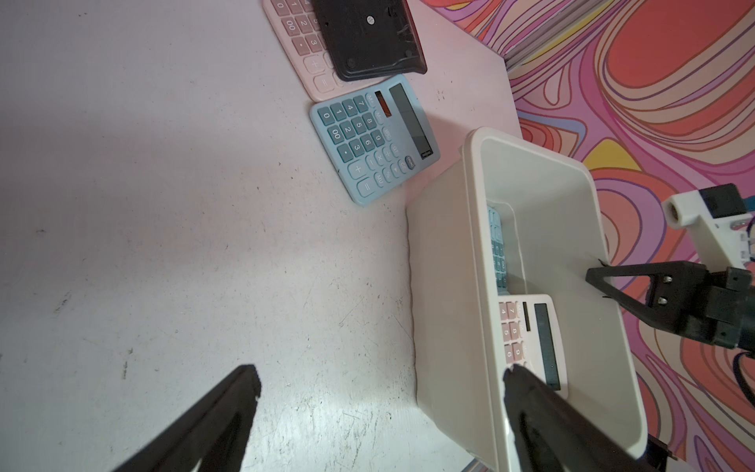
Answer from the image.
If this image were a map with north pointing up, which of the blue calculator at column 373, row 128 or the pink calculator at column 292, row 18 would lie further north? the pink calculator
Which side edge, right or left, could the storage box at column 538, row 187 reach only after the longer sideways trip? left
